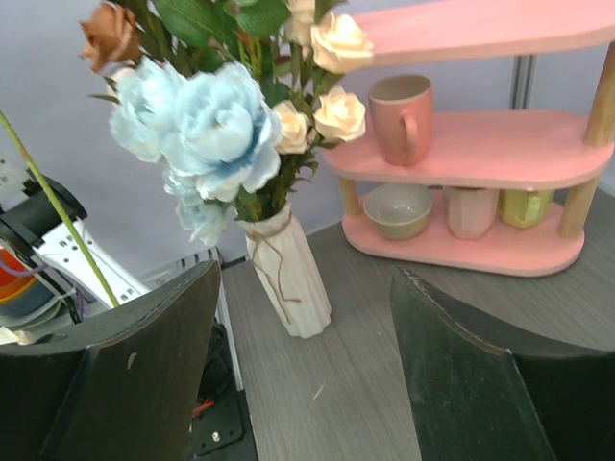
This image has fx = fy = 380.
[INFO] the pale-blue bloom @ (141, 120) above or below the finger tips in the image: Above.
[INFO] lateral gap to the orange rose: 143 mm left.
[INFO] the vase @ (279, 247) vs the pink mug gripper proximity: The vase.
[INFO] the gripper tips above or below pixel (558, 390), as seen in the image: Above.
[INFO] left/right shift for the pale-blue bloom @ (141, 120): 99 mm left.
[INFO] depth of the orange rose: 274 mm.
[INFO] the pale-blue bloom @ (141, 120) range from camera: 227 mm.
